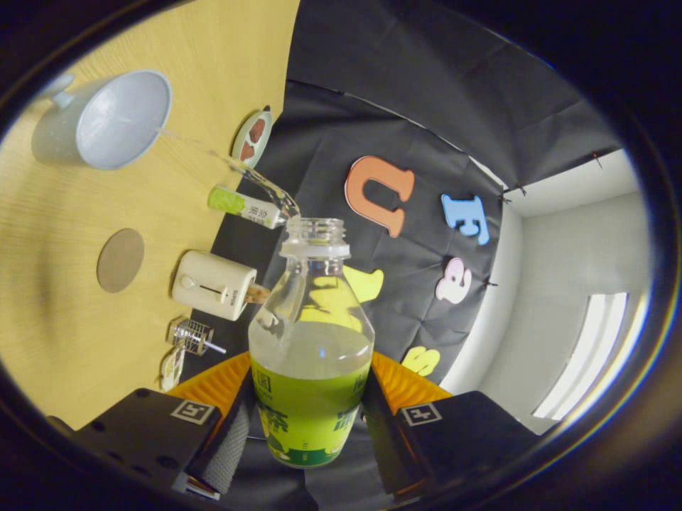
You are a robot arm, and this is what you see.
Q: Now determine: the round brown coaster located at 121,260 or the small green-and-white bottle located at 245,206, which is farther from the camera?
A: small green-and-white bottle
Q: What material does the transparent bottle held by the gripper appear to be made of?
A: Plastic
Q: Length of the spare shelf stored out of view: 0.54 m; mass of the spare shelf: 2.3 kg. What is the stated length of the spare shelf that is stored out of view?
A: The stated length of the spare shelf is 0.54 m.
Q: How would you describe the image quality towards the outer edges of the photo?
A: The outer edges are dark and show strong fisheye distortion.
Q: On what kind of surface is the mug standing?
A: A light wooden tabletop
